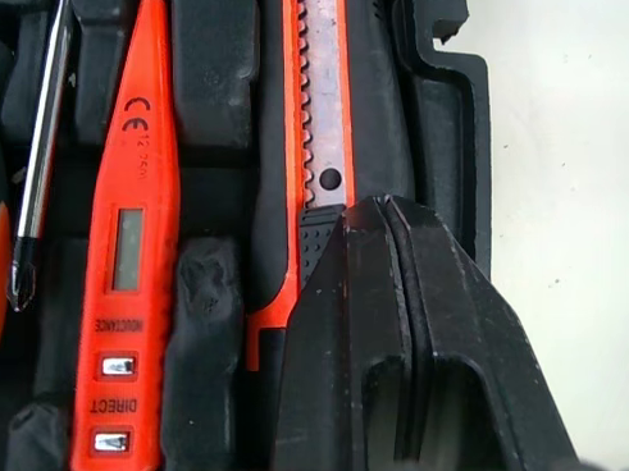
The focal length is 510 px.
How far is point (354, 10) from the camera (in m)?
0.12
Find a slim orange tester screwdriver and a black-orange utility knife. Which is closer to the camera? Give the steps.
Slim orange tester screwdriver: at (124, 264), depth ≈ 10.1 cm
Black-orange utility knife: at (324, 45), depth ≈ 12.3 cm
Compare the depths: 10.1 < 12.3
Closer: slim orange tester screwdriver
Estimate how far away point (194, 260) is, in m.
0.11
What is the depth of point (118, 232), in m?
0.10
